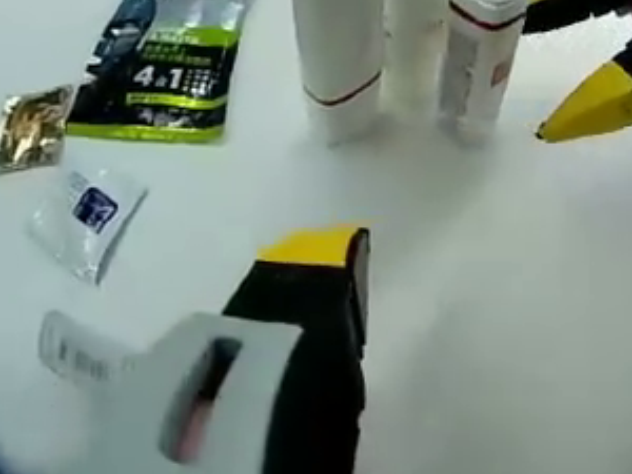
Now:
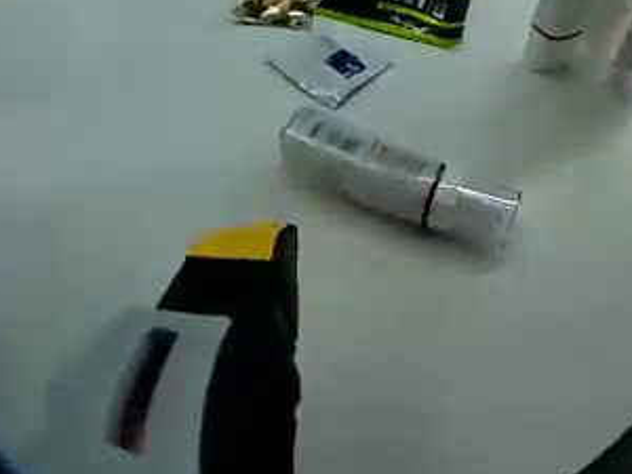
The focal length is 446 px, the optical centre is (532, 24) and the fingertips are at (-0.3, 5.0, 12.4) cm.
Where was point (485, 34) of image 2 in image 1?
[259, 103]
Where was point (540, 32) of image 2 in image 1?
[311, 95]
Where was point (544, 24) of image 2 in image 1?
[311, 83]
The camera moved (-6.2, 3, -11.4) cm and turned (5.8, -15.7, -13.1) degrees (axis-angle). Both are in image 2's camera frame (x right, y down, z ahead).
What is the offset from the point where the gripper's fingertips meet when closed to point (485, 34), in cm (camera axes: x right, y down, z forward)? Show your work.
Match in image 1: (259, 103)
Lens distortion: too large to triangulate
Depth by eye ~ 35.8 cm
Right of the camera = (x - centre x) * depth / focal length = (485 - 532) * 35.8 / 446 = -3.8 cm
Down from the camera = (y - centre y) * depth / focal length = (34 - 24) * 35.8 / 446 = 0.8 cm
Offset = (right, down, depth) - fingertips = (-3.8, 0.8, 35.8) - (-0.3, 5.0, 12.4) = (-3.5, -4.2, 23.4) cm
Between the fingers? no
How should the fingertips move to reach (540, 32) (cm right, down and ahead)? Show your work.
Match in image 1: (311, 95)
Lens distortion: too large to triangulate
Depth by eye ~ 32.2 cm
Right of the camera = (x - centre x) * depth / focal length = (540 - 532) * 32.2 / 446 = 0.6 cm
Down from the camera = (y - centre y) * depth / focal length = (32 - 24) * 32.2 / 446 = 0.6 cm
Offset = (right, down, depth) - fingertips = (0.6, 0.6, 32.2) - (-0.3, 5.0, 12.4) = (0.9, -4.4, 19.8) cm
Between the fingers? no
